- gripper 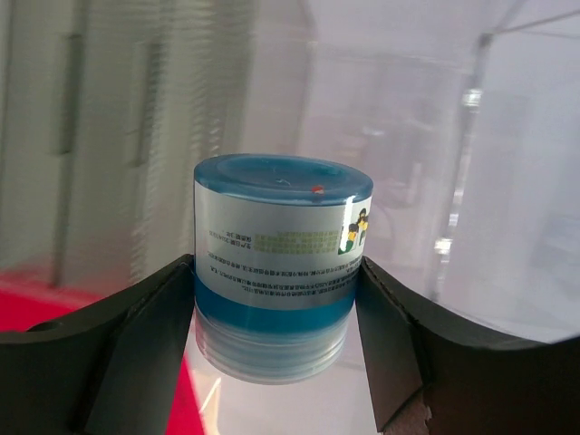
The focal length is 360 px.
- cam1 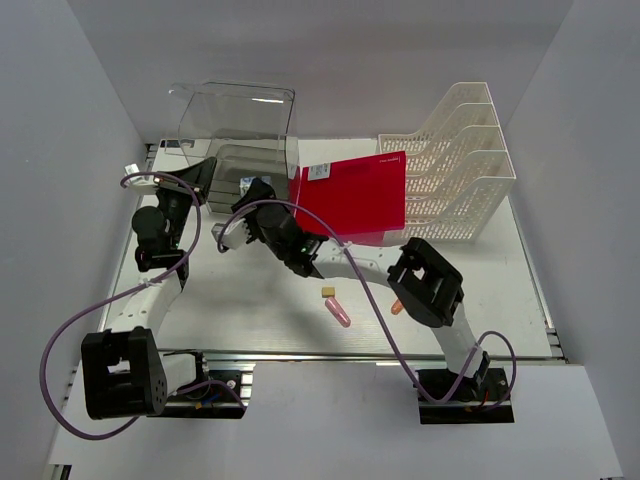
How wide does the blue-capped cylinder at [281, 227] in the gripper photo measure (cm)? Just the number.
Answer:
5.6
